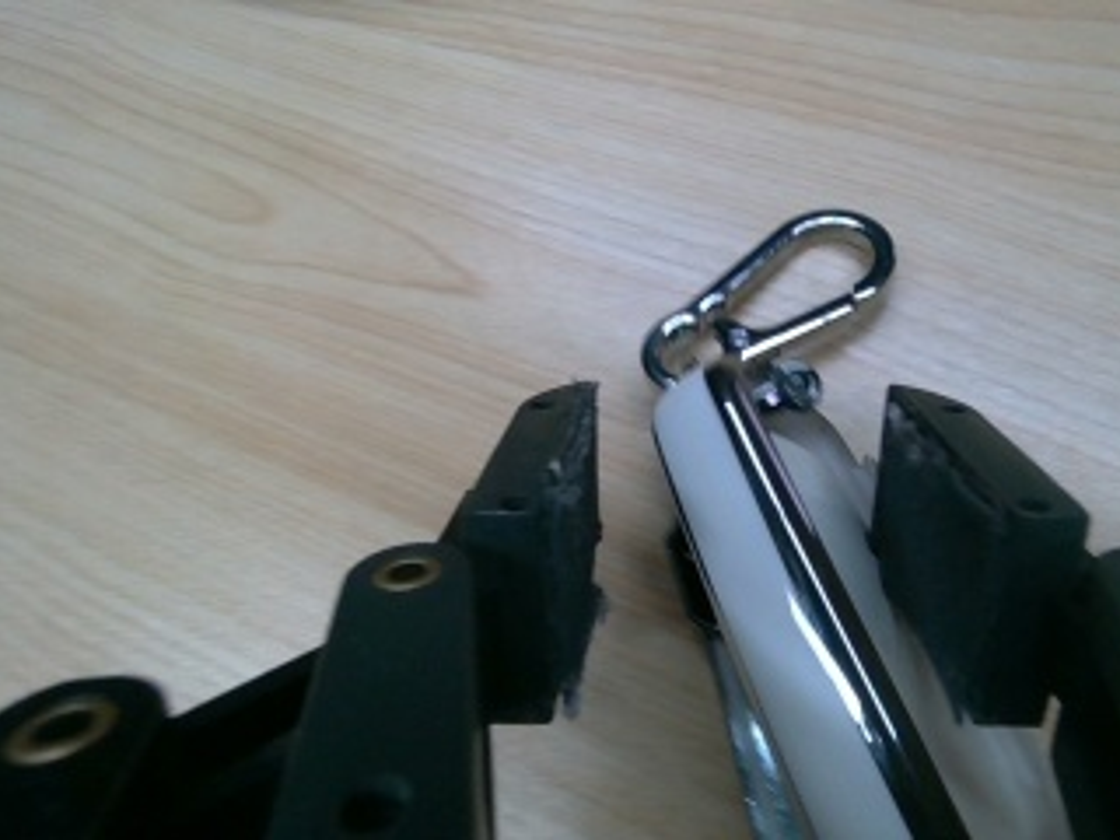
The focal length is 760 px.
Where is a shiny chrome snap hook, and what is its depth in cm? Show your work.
Position in the image: (824, 225)
Opposite edges: (643, 356), (887, 234)
Size in the image = √((887 − 643)² + (356 − 234)²) = 273 px
True size ≈ 4.5 cm
Depth = focal length × true size / size in the image = 760 × 4.5 / 273 = 12.5 cm
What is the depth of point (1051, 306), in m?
0.121
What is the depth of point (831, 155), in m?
0.136
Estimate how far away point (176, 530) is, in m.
0.128
